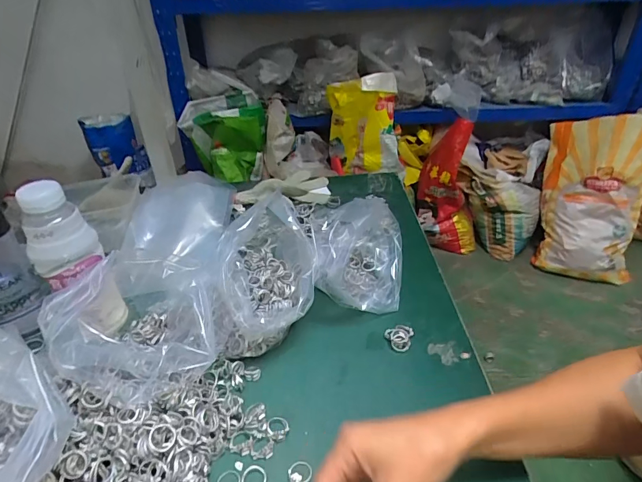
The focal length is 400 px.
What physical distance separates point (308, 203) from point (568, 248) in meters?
1.330

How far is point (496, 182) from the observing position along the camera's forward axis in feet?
5.788

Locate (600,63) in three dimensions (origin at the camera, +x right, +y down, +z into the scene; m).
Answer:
(1.166, -0.738, 1.687)

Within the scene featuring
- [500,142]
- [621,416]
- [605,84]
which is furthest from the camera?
[500,142]

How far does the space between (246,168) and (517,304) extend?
120.3 centimetres

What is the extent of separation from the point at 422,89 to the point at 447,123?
20.5cm

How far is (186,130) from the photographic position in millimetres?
1638

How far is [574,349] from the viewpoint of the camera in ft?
4.296

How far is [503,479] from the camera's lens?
1.144ft

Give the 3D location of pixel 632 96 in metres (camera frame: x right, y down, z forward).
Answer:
(1.324, -0.615, 1.720)

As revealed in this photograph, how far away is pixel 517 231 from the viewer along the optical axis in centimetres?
177.9

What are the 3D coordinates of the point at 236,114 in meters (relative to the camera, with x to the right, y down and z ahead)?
(-0.323, -0.481, 1.544)

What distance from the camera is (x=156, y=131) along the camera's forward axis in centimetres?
68.6

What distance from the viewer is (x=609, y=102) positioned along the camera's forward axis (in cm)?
173.7

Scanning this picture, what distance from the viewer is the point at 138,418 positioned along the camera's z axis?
35.0 centimetres

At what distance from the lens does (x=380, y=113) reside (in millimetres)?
1571

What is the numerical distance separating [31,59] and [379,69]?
1.601 metres

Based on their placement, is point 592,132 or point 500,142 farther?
point 500,142

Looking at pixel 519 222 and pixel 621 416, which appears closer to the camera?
pixel 621 416

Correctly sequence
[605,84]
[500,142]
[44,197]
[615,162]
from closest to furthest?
1. [44,197]
2. [615,162]
3. [605,84]
4. [500,142]

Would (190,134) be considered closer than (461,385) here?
No

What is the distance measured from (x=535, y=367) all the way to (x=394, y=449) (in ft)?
3.899

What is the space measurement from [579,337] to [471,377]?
3.810ft
